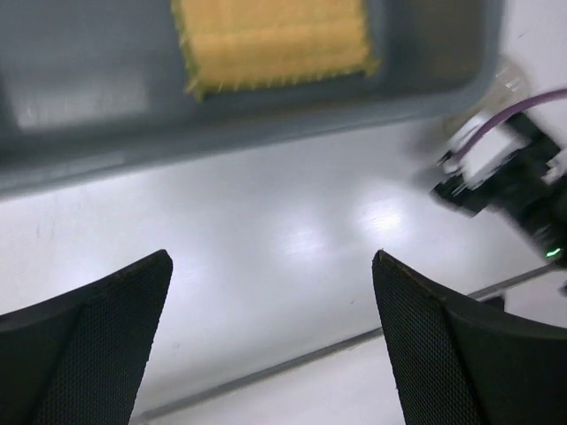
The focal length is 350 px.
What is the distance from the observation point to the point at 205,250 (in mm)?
431

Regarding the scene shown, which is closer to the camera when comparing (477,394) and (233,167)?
(477,394)

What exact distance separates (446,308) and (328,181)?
379 mm

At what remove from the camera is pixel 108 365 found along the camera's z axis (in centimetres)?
9.6

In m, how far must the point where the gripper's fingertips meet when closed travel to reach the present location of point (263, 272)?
0.319

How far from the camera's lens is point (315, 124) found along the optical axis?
28.1 centimetres

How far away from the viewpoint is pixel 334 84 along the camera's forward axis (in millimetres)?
413

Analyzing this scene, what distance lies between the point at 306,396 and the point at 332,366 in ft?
0.205

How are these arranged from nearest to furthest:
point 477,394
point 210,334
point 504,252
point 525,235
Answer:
point 477,394, point 525,235, point 210,334, point 504,252

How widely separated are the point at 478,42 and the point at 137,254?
0.414 metres

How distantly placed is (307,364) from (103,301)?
18.82 inches

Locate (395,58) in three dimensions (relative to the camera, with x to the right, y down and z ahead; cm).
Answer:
(13.2, -18.5, 40.7)

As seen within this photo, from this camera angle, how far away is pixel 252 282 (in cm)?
46.2

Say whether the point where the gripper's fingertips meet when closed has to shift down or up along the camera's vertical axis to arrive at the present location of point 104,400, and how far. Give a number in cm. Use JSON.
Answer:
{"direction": "down", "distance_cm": 3.4}

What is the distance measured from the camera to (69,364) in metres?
0.078

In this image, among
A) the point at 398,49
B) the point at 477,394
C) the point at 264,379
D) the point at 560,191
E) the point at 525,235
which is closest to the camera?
the point at 477,394

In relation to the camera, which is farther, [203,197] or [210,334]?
[210,334]

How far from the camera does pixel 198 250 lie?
1.403 feet

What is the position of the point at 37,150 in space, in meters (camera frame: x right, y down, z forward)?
(-0.247, -0.066, 0.345)

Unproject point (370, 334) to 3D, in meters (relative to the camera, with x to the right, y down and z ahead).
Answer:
(0.138, 0.187, 0.547)

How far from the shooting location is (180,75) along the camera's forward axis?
36.6cm

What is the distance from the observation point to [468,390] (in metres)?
0.071

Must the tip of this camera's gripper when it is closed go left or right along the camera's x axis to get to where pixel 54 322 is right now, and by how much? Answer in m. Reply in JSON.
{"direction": "left", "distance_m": 0.044}

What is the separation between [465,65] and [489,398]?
341 mm

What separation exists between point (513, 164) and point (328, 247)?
238 mm

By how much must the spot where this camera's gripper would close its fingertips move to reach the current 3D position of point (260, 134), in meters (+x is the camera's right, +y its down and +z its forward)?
(-0.012, -0.080, 0.121)
